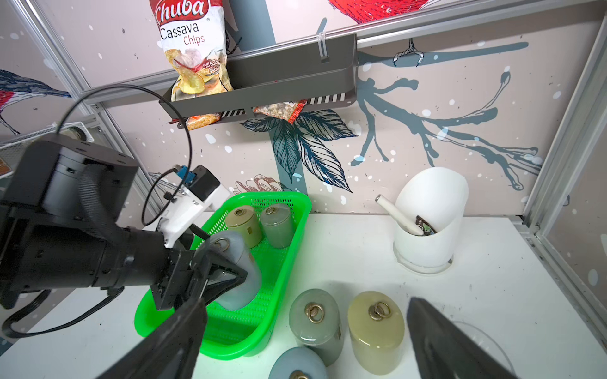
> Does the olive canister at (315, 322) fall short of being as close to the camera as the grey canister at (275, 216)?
No
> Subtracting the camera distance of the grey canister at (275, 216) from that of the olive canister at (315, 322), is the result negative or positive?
Negative
